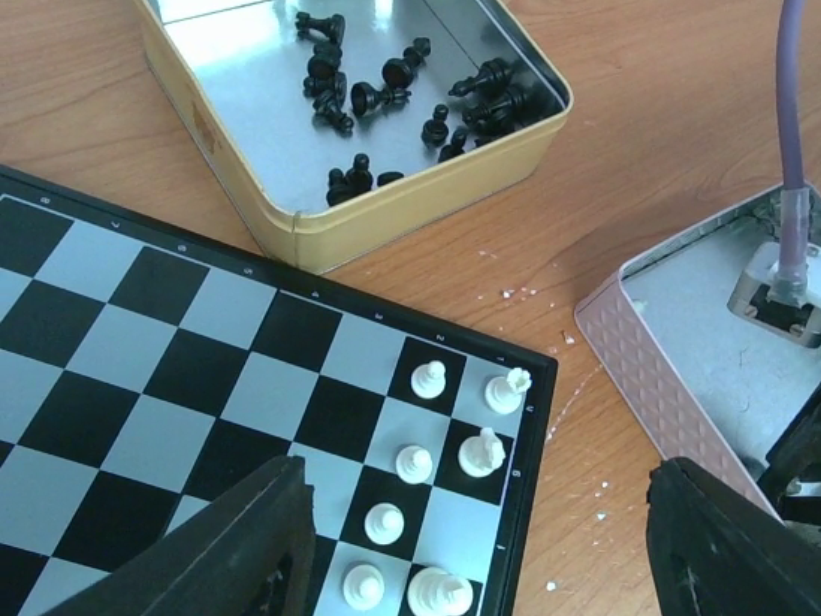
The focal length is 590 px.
Input: does the gripper need to shift right to line up with the board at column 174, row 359
Output: no
Input: Depth of the board from the viewer in inches? No need to be exact. Leave out the unit.
Output: 10
